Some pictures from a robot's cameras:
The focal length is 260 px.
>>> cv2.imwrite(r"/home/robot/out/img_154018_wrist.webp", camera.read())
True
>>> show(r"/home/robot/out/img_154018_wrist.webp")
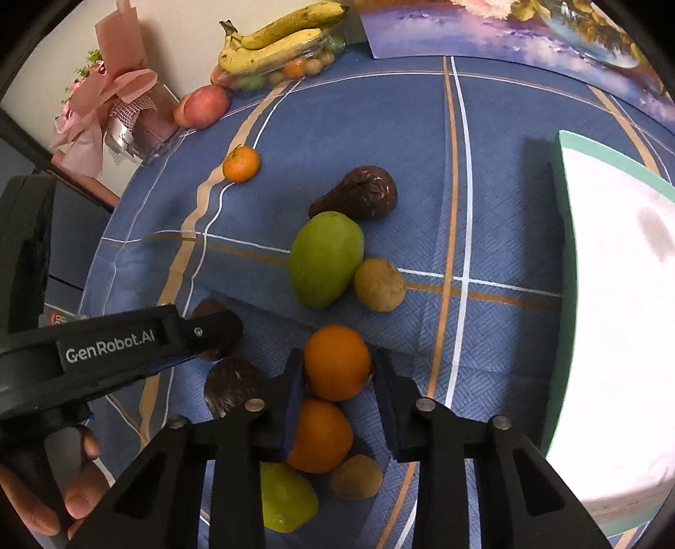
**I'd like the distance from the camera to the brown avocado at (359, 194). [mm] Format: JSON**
{"result_mm": 133}

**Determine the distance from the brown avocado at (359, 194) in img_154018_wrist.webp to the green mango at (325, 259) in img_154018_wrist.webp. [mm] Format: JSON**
{"result_mm": 43}

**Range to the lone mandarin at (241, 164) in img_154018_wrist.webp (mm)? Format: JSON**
{"result_mm": 191}

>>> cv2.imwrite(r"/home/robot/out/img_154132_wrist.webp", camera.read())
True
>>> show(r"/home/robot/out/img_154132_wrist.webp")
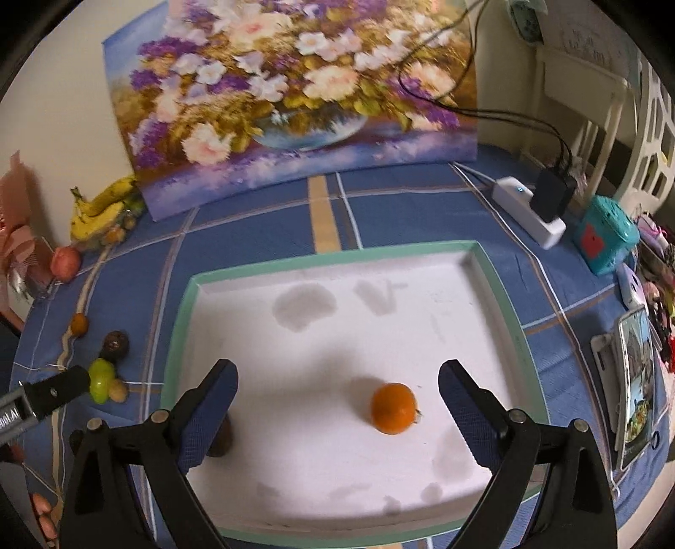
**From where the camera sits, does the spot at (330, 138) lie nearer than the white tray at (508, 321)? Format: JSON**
{"result": false}

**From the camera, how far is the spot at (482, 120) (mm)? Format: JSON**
{"result_mm": 381}

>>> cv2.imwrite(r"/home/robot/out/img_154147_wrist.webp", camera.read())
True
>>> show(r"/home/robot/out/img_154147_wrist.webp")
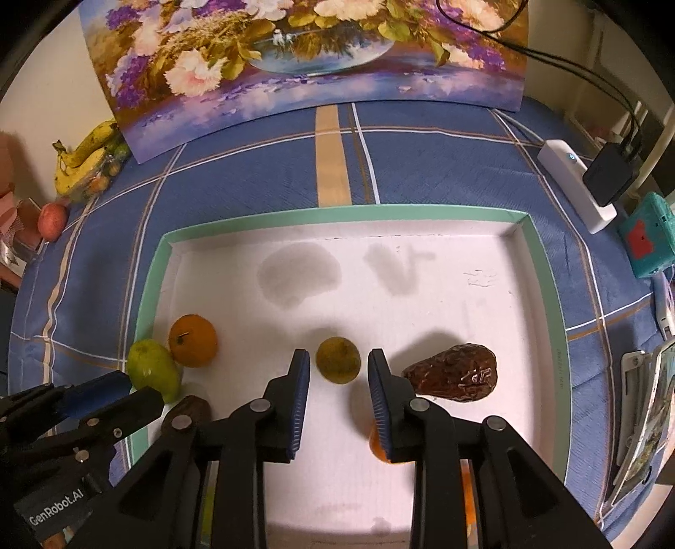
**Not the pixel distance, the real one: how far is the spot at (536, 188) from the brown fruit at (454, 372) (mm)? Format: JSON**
{"result_mm": 212}

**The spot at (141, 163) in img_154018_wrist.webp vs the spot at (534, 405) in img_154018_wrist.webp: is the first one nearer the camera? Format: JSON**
{"result": false}

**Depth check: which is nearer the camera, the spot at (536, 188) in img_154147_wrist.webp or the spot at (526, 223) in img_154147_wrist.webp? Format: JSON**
{"result": "spot at (526, 223) in img_154147_wrist.webp"}

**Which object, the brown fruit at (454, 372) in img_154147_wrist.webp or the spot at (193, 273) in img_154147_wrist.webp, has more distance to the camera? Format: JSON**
{"result": "spot at (193, 273) in img_154147_wrist.webp"}

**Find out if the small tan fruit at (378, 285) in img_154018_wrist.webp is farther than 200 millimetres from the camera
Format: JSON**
{"result": false}

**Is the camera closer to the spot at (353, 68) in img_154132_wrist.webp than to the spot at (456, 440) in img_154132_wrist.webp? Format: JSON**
{"result": false}

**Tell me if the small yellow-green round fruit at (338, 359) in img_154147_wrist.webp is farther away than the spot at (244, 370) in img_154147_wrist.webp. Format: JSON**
{"result": false}

